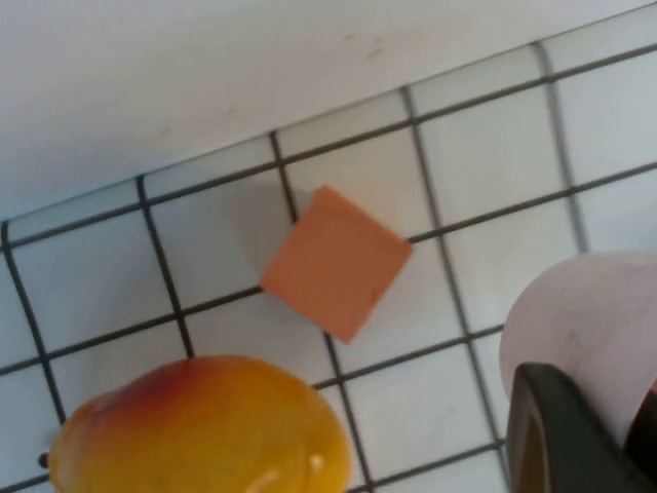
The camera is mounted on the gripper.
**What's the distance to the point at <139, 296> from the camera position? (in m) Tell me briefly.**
Relative to the camera, the point at <139, 296> sits at a depth of 0.248 m.

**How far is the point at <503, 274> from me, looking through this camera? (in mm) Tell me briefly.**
The camera sees the point at <503, 274> at a depth of 249 mm.

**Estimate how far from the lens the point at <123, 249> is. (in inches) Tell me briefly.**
The depth of the point at <123, 249> is 9.7 in.

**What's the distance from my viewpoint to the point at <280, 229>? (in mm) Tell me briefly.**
The camera is separated from the point at <280, 229> by 249 mm.

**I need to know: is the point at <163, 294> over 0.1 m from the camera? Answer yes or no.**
yes

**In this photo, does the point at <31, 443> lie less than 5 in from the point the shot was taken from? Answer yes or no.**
no

